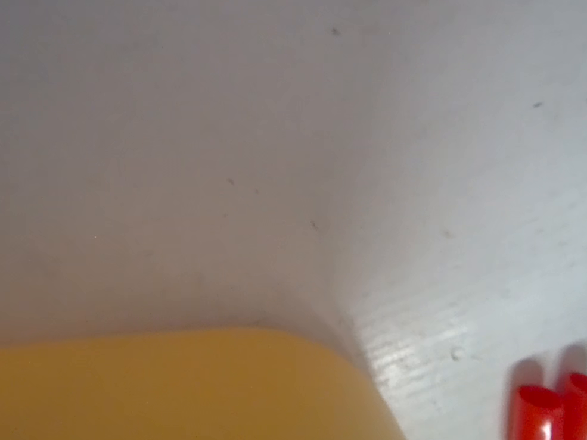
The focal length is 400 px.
> Can you measure pixel (27, 70) to pixel (349, 406)? Report lengths in centimetres. Tell me briefly.
The distance from pixel (27, 70) to pixel (349, 406) is 9.3 cm.
> Where along the depth axis is pixel (454, 300), counting from the camera? Report lengths in centimetres. Tell me briefly.
The image puts pixel (454, 300) at a depth of 10.3 cm.
> Please determine how far apart pixel (288, 307) and pixel (256, 31) are. Report lengths in centimetres. Answer in a sentence.
Taking depth into account, pixel (288, 307) and pixel (256, 31) are 6.0 cm apart.
> I want to know how far pixel (288, 307) is from the camera. Report lengths in centimetres. Tell me briefly.
In camera coordinates, pixel (288, 307) has a depth of 10.0 cm.
> How far into the scene is pixel (136, 4), counting from the camera? Report lengths in centimetres. Tell me briefly.
The depth at pixel (136, 4) is 8.4 cm.
> Can you estimate how far pixel (136, 4) is from pixel (183, 259)? Report lengths in centimetres. Tell me briefly.
The Euclidean distance from pixel (183, 259) to pixel (136, 4) measures 5.2 cm.
